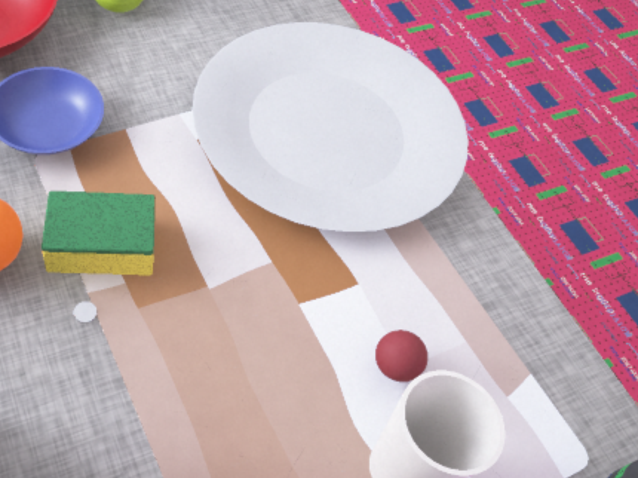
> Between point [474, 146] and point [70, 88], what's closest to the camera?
point [70, 88]
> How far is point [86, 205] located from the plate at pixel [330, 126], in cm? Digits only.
26.1
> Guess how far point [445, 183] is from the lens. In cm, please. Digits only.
68.0
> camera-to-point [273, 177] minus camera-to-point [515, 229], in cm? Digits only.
-103.9
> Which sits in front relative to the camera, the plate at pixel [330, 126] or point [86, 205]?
point [86, 205]
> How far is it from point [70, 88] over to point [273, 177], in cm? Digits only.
21.3
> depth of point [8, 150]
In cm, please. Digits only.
62.1
